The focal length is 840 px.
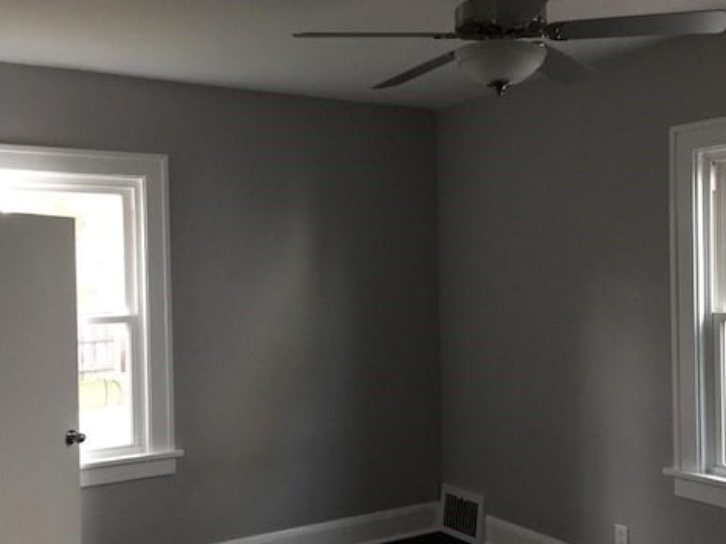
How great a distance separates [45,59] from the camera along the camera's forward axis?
378 centimetres

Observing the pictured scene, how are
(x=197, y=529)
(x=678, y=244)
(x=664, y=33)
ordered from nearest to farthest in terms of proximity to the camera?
(x=664, y=33), (x=678, y=244), (x=197, y=529)

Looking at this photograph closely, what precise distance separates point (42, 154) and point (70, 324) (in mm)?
791

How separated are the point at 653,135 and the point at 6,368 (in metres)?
2.94

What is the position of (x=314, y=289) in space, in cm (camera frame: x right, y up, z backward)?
(-27, -10, -467)

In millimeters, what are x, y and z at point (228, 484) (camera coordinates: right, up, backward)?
(-698, -1107, -4375)

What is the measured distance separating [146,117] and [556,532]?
2.92 m

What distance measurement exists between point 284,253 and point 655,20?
8.73 ft

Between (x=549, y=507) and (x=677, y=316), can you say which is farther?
(x=549, y=507)

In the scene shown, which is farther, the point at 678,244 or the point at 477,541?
the point at 477,541

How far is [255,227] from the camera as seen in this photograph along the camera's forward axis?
4.48 meters

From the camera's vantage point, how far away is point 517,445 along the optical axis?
4515 mm

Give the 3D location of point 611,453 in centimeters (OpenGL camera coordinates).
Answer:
(118, -86, -395)

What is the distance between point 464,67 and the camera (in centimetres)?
245

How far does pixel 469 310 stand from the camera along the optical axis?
15.9 feet

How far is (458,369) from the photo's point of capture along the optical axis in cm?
496

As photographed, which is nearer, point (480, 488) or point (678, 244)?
point (678, 244)

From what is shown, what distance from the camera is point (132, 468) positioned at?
407cm

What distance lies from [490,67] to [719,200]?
1617 millimetres

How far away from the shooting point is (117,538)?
4049mm

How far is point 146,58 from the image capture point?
12.4 feet

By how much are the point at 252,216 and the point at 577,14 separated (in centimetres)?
200

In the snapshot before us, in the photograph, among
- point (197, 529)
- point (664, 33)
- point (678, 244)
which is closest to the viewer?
point (664, 33)
